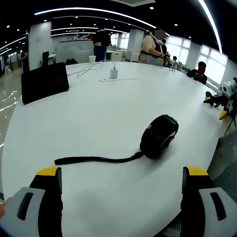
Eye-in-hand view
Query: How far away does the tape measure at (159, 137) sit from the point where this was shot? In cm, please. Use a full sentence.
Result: The distance from the camera to the tape measure at (159, 137) is 17.3 centimeters.
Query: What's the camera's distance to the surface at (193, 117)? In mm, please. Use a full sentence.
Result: The range from the camera to the surface at (193, 117) is 379 millimeters.
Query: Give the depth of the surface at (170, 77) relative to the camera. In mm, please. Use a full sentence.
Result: From the lens, the surface at (170, 77) is about 916 millimeters away.
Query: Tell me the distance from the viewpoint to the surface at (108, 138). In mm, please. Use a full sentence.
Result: Along the camera's viewing axis, the surface at (108, 138) is 247 millimeters out.
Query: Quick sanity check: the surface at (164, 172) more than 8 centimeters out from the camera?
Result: Yes
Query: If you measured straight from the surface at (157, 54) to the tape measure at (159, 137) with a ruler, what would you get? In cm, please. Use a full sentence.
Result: Going straight from the surface at (157, 54) to the tape measure at (159, 137) covers 150.5 centimeters.
